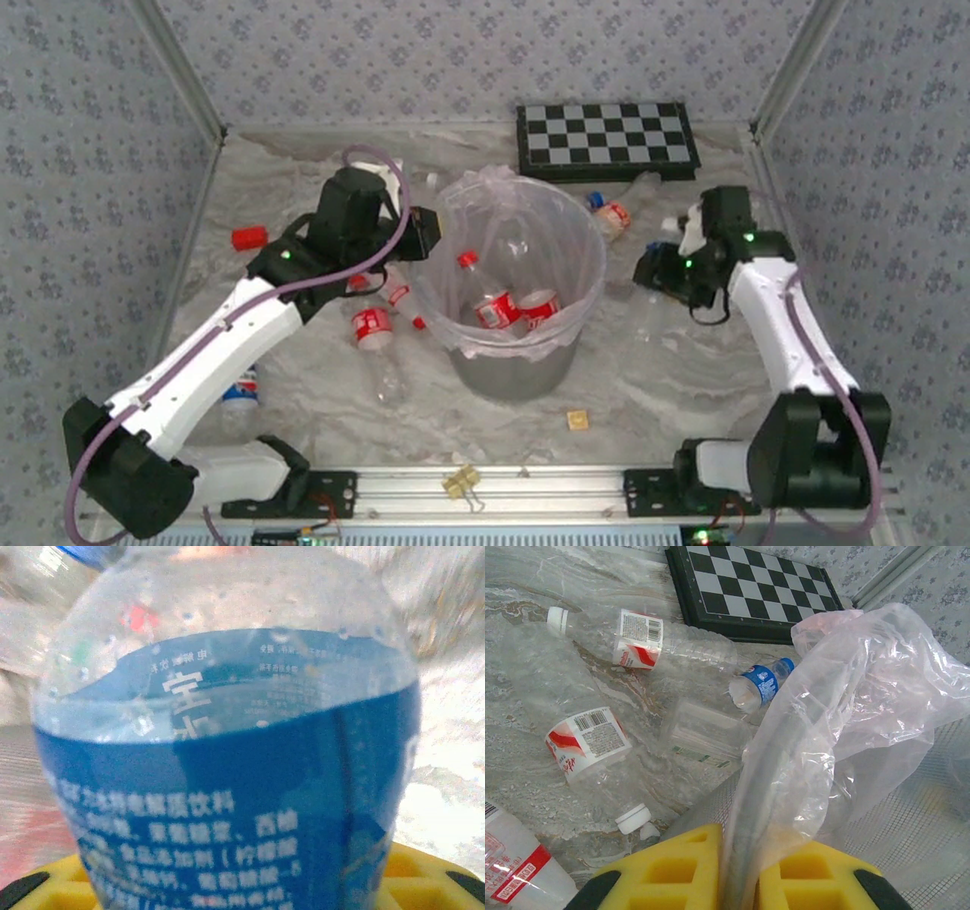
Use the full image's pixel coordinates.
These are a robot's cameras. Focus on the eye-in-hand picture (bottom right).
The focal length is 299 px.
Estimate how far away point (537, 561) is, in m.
0.384
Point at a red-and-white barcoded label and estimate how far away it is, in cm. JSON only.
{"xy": [586, 745], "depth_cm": 26.9}
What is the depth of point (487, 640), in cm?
32.1
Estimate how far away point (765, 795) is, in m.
0.073
